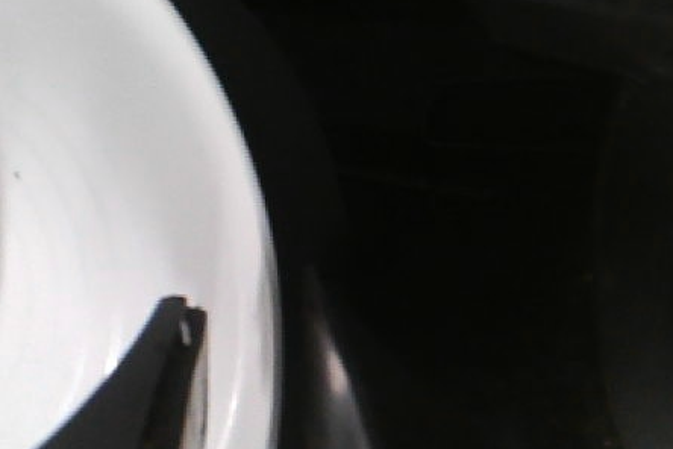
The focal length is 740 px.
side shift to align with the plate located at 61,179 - 4.2 centimeters to the left
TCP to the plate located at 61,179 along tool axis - 5.4 centimeters
